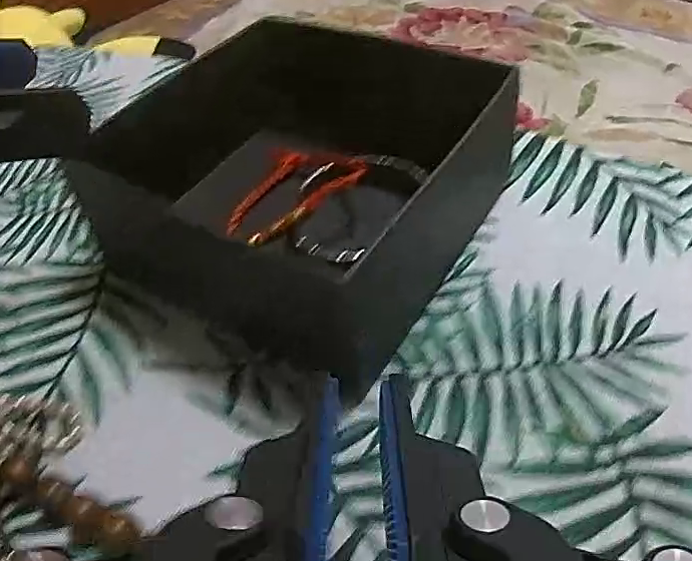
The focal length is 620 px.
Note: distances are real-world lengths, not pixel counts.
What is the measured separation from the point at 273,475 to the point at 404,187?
185 millimetres

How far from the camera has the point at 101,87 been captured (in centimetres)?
36.7

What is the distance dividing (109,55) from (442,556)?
41.8 cm

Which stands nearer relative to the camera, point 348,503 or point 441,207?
point 348,503

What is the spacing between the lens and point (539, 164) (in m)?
0.269

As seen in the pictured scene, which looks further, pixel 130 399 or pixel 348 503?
pixel 130 399

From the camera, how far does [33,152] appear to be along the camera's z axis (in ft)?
0.459

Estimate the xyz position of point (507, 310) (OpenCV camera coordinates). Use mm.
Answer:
(57, 11, 214)

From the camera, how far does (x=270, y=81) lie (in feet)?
0.936

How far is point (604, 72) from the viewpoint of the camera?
912 millimetres

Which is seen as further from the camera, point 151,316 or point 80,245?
point 80,245

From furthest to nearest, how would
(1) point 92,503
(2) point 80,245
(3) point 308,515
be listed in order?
1. (2) point 80,245
2. (1) point 92,503
3. (3) point 308,515

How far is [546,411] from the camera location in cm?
18.5

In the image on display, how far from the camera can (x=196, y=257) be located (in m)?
0.187

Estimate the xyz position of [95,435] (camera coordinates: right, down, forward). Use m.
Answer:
(-0.084, 0.053, 0.193)

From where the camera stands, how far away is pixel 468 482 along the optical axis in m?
0.092

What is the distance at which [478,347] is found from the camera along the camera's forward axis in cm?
20.5

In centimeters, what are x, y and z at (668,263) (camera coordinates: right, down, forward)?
(12.7, -0.5, 22.1)

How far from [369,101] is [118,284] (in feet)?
0.436

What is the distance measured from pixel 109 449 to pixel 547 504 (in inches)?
5.41

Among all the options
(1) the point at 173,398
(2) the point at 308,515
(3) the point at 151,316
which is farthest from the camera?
(3) the point at 151,316

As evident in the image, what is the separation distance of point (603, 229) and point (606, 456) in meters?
0.103

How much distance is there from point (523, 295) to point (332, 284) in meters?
0.093
